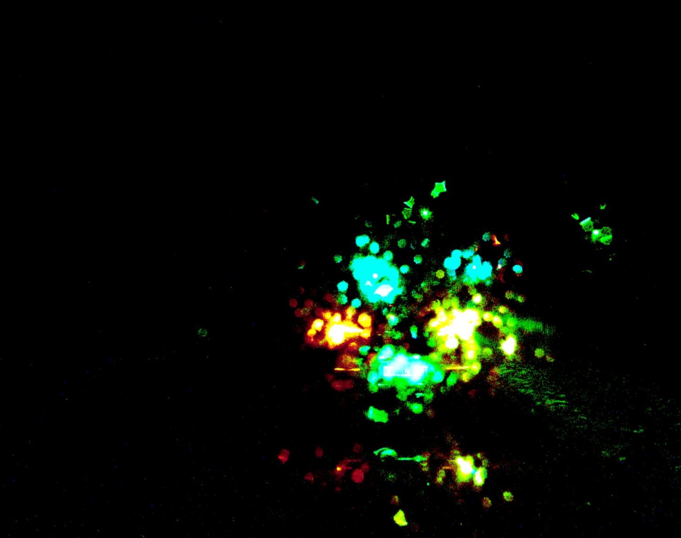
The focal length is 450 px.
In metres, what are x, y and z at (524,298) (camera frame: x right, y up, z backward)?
(5.21, -0.81, -12.34)

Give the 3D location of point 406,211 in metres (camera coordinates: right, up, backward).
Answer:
(7.40, 6.22, -49.43)

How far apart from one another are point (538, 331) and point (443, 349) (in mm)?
6993

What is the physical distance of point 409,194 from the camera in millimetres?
51830

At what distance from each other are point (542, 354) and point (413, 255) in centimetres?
4084

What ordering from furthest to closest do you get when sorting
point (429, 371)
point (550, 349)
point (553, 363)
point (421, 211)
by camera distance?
point (421, 211) → point (550, 349) → point (553, 363) → point (429, 371)

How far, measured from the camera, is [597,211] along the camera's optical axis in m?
16.9

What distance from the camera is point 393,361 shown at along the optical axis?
489 cm

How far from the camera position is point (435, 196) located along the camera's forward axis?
50074 mm

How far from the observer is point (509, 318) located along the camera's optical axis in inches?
534

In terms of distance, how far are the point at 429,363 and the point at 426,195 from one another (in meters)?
47.9

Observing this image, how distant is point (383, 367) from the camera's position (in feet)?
15.8

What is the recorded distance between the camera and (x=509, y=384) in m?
6.35

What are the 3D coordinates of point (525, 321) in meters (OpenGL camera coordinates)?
(4.96, -1.38, -11.64)

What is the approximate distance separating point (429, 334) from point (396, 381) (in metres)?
0.62

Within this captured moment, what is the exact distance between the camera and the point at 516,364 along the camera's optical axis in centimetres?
751

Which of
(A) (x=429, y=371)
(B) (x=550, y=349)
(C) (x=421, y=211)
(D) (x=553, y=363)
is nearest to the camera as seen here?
(A) (x=429, y=371)

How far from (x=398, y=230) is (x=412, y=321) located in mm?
45290

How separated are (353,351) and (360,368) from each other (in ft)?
0.66

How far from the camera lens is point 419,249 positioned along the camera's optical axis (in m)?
48.6

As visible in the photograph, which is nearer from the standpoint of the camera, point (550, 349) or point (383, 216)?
point (550, 349)

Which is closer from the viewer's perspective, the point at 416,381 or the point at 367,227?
the point at 416,381

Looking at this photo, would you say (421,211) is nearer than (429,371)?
No
